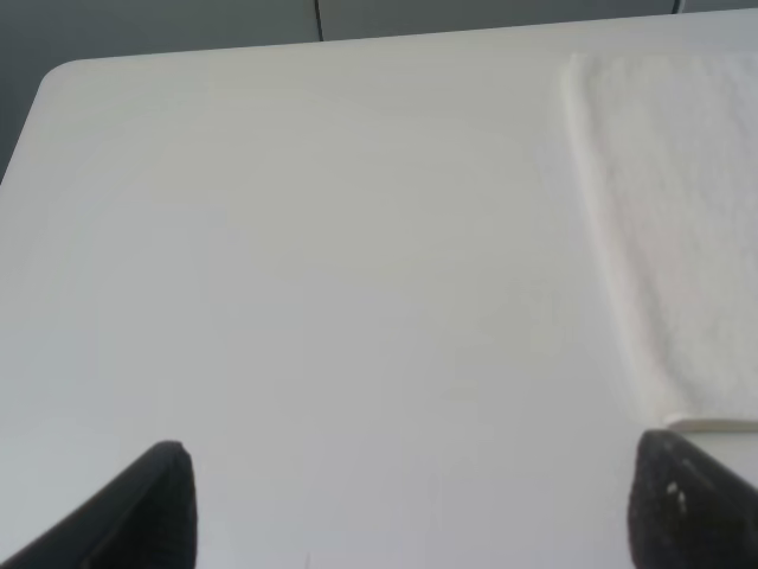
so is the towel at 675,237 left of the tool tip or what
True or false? False.
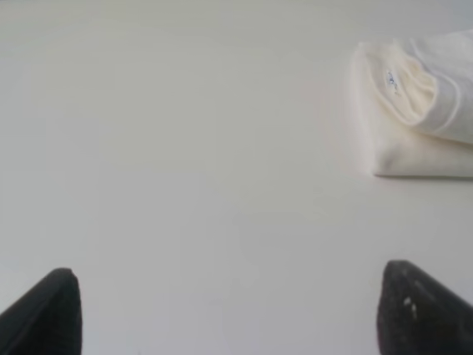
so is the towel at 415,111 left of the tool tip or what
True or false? False.
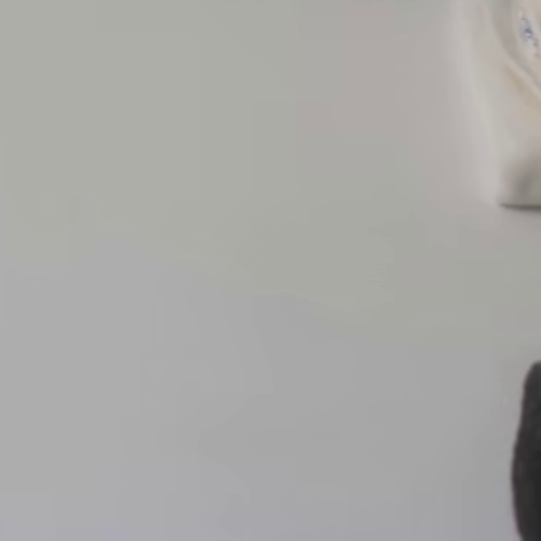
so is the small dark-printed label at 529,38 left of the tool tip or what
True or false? False.
